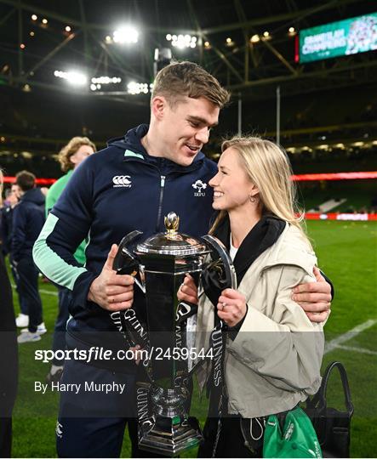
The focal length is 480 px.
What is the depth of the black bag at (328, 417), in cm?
176.6
